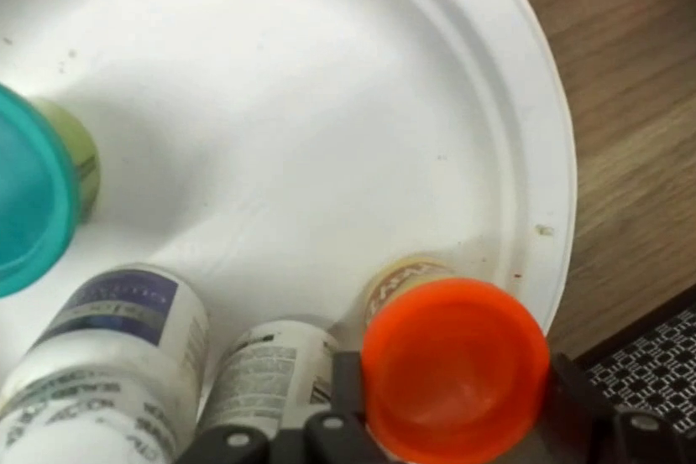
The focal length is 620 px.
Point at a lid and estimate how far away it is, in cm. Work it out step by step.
Location: (454, 373)
Edge pixels: (362, 362), (549, 366)
Span in the image = sqrt((549 - 362)^2 + (366 - 362)^2) = 187 px
Actual span: about 4.8 cm
Depth = focal length * actual span / span in the image = 620 * 4.8 / 187 = 15.9 cm
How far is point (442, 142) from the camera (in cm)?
19.4
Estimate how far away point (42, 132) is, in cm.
13.2
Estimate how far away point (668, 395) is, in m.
0.19
